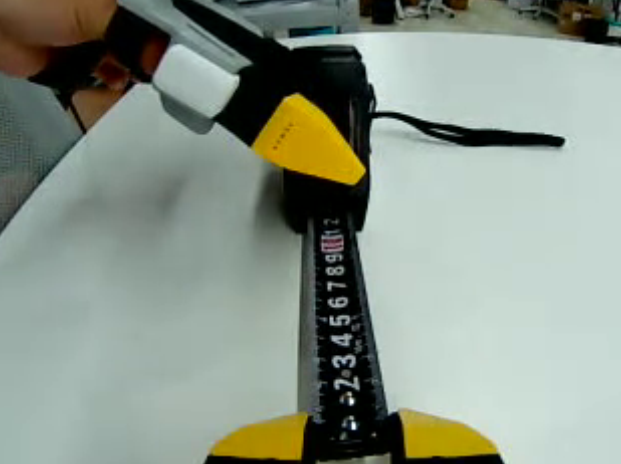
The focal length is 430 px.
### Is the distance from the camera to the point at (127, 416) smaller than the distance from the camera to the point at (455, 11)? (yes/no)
Yes.

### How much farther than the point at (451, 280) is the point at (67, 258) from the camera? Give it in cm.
Around 3.7 cm.

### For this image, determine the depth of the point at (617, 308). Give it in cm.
Around 16.1 cm.

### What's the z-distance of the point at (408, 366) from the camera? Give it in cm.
Around 15.8 cm.

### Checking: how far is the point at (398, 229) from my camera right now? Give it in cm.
Around 22.2 cm.

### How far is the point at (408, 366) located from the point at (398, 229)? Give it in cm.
Around 8.5 cm.

